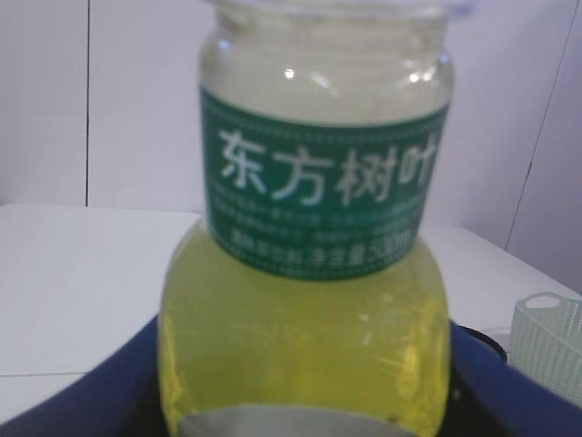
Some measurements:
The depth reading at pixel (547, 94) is 1201mm.
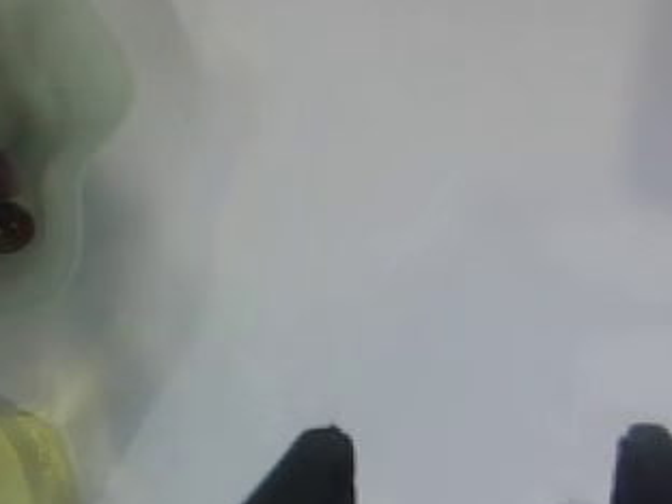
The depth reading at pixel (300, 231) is 440mm.
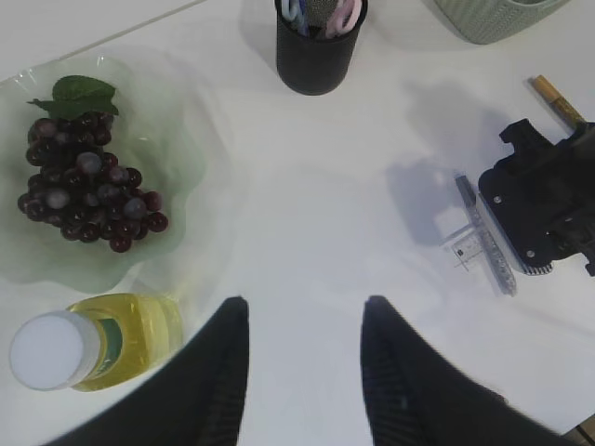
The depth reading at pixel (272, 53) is 511mm.
